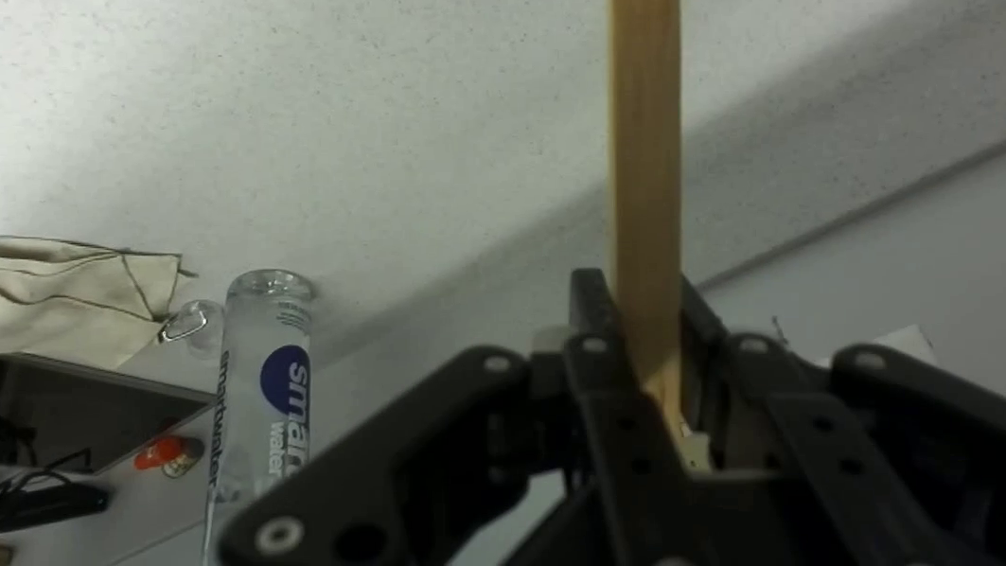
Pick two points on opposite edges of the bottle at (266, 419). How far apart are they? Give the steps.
Real size ≈ 7.0 cm
Opposite edges: (217, 415), (310, 424)
Size in pixels = √((310 − 217)² + (424 − 415)²) = 93 px
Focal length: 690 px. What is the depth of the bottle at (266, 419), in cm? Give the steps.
Distance from the camera = focal length × real size / size in pixels = 690 × 7.0 / 93 = 51.9 cm
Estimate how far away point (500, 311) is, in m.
0.63
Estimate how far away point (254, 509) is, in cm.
8.9
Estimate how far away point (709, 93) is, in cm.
49.9
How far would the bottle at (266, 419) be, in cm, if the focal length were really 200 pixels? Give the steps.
Distance from the camera = focal length × real size / size in pixels = 200 × 7.0 / 93 = 15.1 cm
